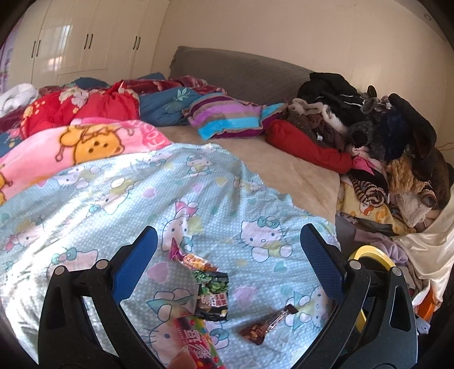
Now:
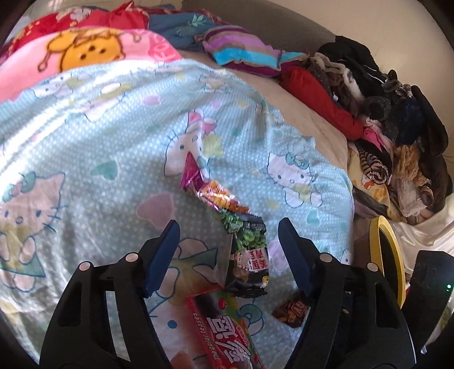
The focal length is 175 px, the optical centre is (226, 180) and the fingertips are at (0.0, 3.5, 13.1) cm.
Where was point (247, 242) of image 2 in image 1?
[214, 289]
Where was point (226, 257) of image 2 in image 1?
[195, 297]
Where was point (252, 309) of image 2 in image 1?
[221, 331]
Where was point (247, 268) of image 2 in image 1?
[209, 304]
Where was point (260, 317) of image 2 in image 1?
[226, 336]
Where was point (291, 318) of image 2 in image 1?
[253, 337]
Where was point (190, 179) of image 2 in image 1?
[174, 254]
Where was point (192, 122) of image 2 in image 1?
[179, 209]
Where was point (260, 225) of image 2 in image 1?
[224, 278]
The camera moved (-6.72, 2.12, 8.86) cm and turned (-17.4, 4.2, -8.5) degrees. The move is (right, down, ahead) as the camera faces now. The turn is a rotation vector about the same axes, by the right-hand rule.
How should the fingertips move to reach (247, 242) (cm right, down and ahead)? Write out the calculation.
Match in image 1: (214, 289)
Lens distortion: too large to triangulate
Depth by eye ≈ 14.2 cm
Right of the camera ≈ 1.8 cm
Down from the camera ≈ 5.3 cm
From the fingertips = (right, down, depth) − fingertips = (1.8, 5.3, 14.2) − (0.0, 3.5, 13.1) = (1.8, 1.8, 1.1) cm
Is that point where the fingertips would close? no
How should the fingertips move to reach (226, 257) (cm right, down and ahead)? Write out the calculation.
Match in image 1: (195, 297)
Lens distortion: too large to triangulate
Depth by eye ≈ 11.4 cm
Right of the camera ≈ 0.0 cm
Down from the camera ≈ 5.4 cm
From the fingertips = (right, down, depth) − fingertips = (0.0, 5.4, 11.4) − (0.0, 3.5, 13.1) = (0.0, 1.9, -1.7) cm
Is that point where the fingertips would close? maybe
